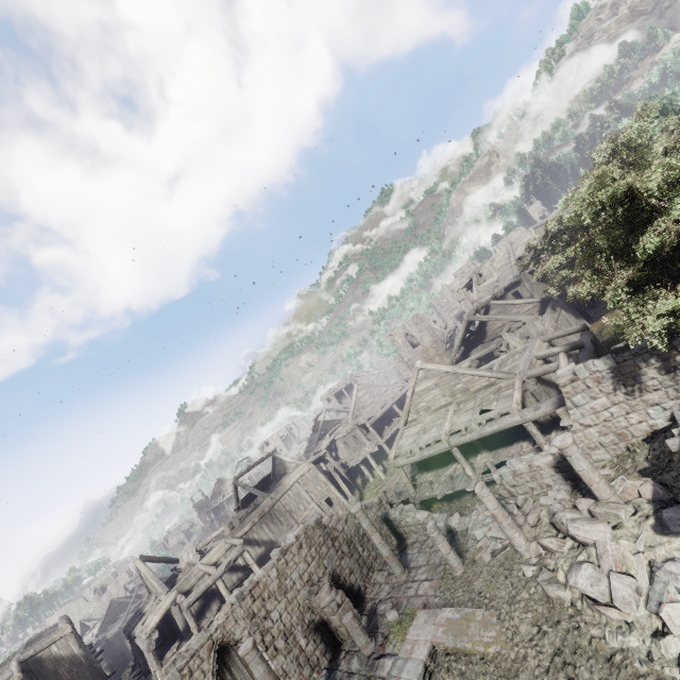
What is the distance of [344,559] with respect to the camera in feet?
58.2

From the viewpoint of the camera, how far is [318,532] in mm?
17656

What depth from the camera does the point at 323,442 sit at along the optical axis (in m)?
41.5

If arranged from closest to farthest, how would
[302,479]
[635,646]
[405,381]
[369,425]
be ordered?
[635,646], [302,479], [369,425], [405,381]

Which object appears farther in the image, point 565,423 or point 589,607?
point 565,423

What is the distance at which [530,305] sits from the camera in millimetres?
28438

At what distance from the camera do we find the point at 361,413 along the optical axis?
38906 mm

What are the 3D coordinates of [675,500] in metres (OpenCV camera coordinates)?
(8.74, 4.20, 8.87)

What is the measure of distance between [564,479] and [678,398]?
4772 mm

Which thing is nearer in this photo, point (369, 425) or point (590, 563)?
point (590, 563)

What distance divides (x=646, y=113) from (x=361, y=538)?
88.4 feet

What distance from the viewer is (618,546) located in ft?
29.0

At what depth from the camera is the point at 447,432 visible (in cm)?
1831

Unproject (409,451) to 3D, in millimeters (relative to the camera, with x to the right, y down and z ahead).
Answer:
(4183, 6674, 20438)

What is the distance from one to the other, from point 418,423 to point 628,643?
14292 mm

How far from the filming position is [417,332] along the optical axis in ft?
171

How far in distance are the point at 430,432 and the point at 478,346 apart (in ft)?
42.4

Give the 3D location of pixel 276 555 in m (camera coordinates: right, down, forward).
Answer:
(-3.00, 10.19, 16.11)

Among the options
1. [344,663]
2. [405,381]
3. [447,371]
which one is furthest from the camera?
[405,381]

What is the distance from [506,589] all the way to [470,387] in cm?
958

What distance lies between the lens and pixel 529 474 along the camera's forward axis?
13773 mm

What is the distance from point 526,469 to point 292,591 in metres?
11.7

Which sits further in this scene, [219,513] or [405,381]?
[219,513]
